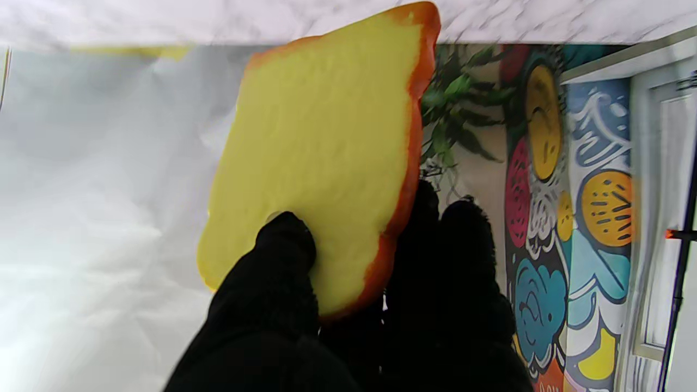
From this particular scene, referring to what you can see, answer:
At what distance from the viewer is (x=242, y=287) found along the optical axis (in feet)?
0.224

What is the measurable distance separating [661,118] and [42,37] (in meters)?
1.216

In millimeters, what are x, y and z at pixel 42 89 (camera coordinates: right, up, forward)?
(-649, 258, 633)

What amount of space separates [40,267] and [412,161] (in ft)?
3.140

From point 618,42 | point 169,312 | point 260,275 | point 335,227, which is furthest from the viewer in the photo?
point 169,312

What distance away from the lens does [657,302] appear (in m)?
0.708

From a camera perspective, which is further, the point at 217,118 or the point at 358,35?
the point at 217,118

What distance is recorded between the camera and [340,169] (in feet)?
0.340

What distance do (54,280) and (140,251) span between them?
0.192 metres

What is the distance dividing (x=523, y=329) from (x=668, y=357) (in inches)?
15.51

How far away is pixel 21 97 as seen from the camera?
2.049 feet

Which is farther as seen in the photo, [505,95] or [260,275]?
[505,95]

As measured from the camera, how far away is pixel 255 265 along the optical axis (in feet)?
0.242

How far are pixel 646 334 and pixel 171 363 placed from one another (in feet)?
3.835

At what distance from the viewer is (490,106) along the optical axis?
0.737 m

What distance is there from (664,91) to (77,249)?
146.2 cm

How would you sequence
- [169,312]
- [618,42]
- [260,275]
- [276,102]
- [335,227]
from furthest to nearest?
1. [169,312]
2. [618,42]
3. [276,102]
4. [335,227]
5. [260,275]

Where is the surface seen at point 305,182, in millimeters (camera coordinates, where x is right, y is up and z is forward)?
(-14, 9, 109)

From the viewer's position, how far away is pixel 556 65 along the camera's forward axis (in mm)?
734

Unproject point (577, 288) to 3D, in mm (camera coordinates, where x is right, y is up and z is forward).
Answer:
(582, -199, 729)

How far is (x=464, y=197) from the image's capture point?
716 mm

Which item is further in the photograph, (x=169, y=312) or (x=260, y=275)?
(x=169, y=312)

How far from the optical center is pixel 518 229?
739 millimetres
